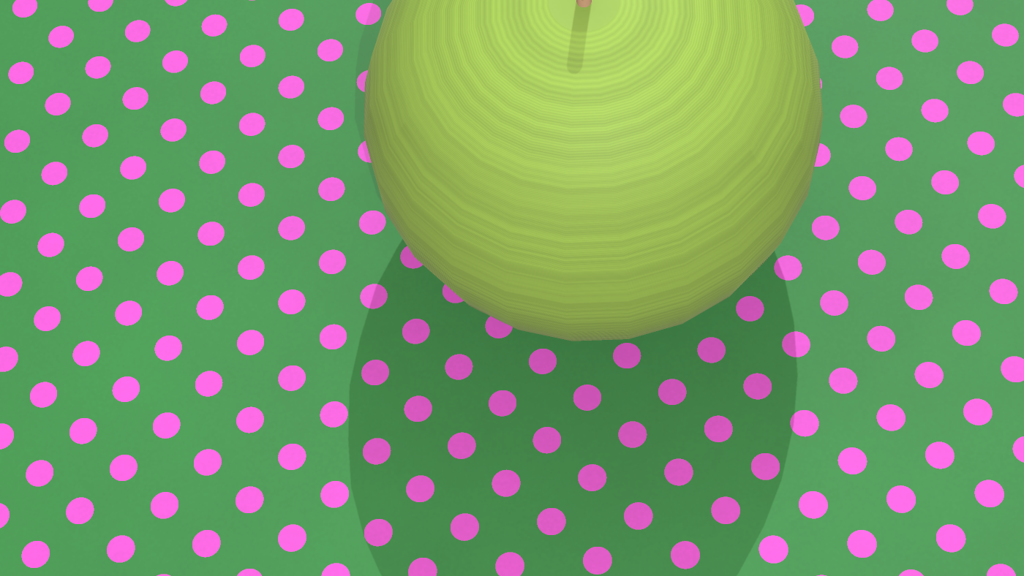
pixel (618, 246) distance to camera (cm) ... 36.0
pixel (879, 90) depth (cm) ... 43.2
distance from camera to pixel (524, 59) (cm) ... 35.6
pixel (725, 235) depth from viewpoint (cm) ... 36.6
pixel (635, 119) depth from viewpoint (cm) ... 35.3
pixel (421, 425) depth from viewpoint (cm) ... 40.9
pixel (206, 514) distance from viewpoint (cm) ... 40.5
